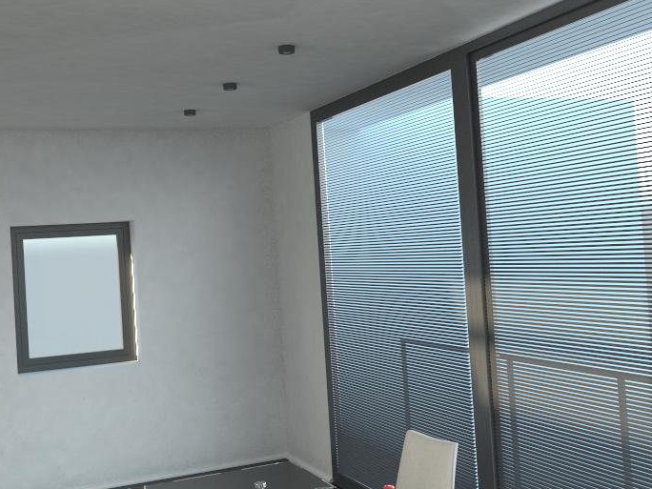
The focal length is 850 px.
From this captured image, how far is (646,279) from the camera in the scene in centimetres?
330

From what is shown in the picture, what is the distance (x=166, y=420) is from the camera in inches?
259

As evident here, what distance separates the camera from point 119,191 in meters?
6.48

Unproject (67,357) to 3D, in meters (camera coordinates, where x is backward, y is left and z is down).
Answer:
(-6.49, 1.98, 0.87)

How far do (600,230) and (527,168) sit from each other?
509mm

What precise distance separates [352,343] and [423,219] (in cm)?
130

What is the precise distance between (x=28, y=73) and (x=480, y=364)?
2774 millimetres

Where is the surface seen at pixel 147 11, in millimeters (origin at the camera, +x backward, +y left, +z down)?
(-3379, 720, -937)

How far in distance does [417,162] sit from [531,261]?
1.11 meters

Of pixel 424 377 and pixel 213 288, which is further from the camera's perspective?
pixel 213 288

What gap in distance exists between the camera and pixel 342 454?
5.98 m

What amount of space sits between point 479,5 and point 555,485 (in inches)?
84.9

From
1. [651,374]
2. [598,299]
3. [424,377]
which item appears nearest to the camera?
[651,374]

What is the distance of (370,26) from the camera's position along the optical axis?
12.5 feet

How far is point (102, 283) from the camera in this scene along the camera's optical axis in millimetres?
6625

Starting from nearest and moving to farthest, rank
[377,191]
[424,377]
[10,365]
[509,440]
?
[509,440], [424,377], [377,191], [10,365]

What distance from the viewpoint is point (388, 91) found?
16.6 feet

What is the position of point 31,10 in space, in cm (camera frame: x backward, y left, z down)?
(-326, 114, -91)

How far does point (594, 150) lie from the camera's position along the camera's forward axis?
3518 mm

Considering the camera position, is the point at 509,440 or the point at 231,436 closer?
the point at 509,440

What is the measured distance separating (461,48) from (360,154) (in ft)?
4.35

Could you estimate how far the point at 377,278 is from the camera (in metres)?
5.34

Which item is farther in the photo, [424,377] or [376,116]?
[376,116]
